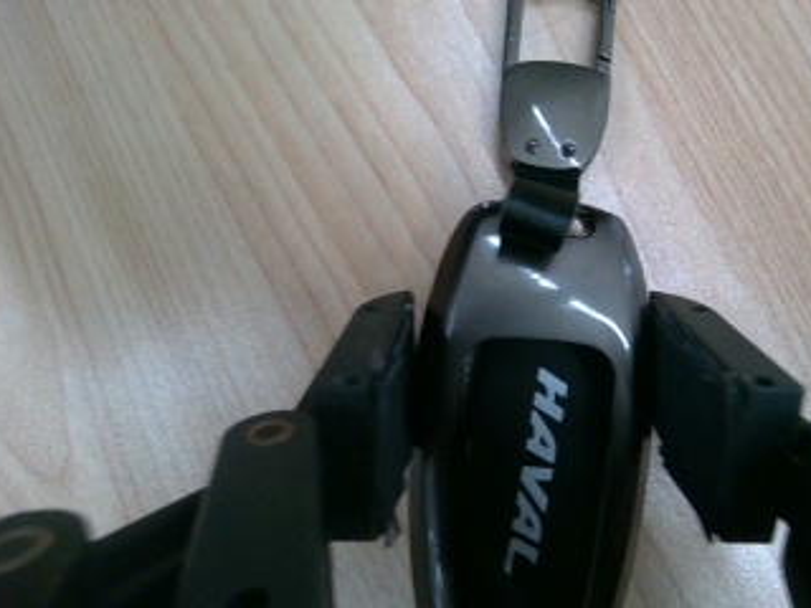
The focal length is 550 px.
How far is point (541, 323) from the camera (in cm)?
7.9
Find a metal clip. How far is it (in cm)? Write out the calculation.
Pixel: (556, 95)
Edges: (502, 79), (608, 87)
Size in the image = √((608 - 502)² + (87 - 79)²) = 106 px
Real size ≈ 2.0 cm
Depth = focal length · real size / size in the image = 550 · 2.0 / 106 = 10.4 cm
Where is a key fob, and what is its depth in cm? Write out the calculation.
Pixel: (525, 485)
Edges: (416, 403), (636, 409)
Size in the image = √((636 - 416)² + (409 - 403)²) = 220 px
Real size ≈ 3.3 cm
Depth = focal length · real size / size in the image = 550 · 3.3 / 220 = 8.2 cm
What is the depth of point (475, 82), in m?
0.111
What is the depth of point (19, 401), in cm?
11.0
